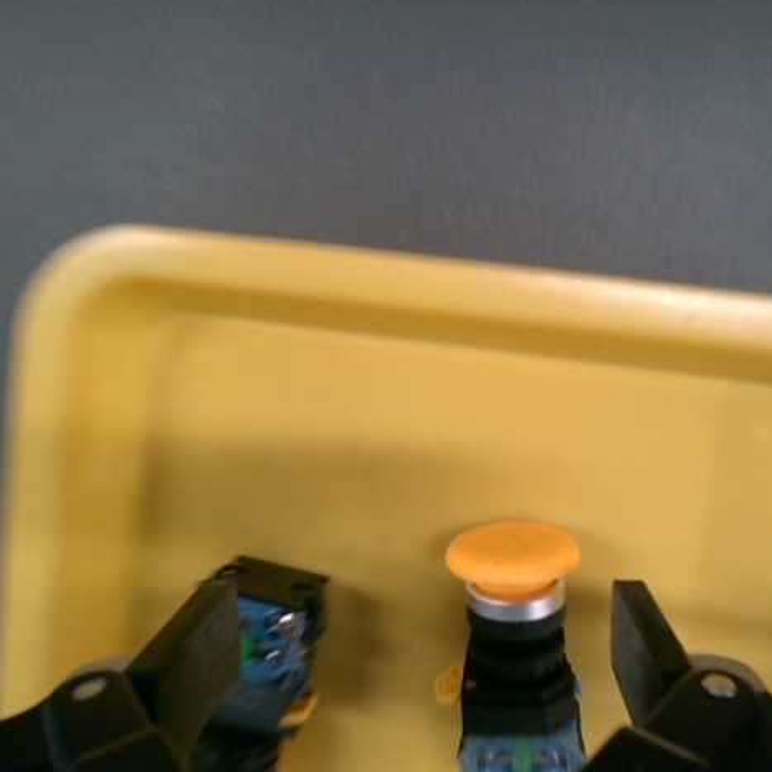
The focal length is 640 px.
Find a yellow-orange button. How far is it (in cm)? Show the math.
Pixel: (513, 561)
Opposite edges: (445, 560), (577, 560)
Apparent size = 577 - 445 = 132 px
Actual size ~ 3.8 cm
Depth = focal length * actual size / apparent size = 640 * 3.8 / 132 = 18.4 cm
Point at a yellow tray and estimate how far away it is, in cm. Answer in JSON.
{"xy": [326, 409], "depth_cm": 21.0}
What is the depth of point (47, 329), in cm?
18.3
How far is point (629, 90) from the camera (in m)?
0.20
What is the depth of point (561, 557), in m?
0.18
